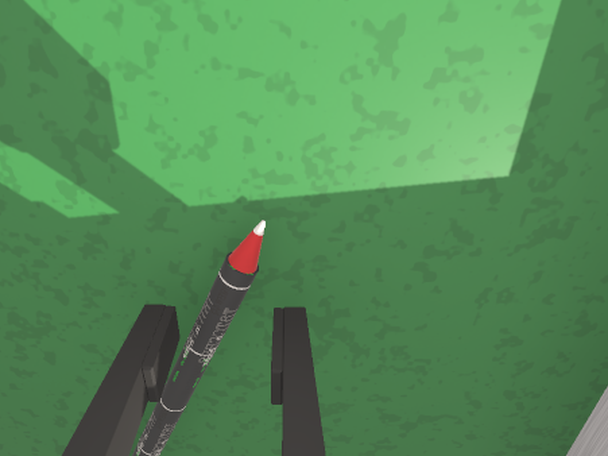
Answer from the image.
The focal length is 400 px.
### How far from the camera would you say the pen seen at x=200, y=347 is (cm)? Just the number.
10.4

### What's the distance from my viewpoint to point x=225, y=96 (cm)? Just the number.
8.0

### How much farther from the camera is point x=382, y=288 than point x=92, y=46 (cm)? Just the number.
3.2

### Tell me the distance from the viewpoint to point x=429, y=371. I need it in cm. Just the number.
12.3

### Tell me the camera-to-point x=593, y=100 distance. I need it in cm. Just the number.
8.4

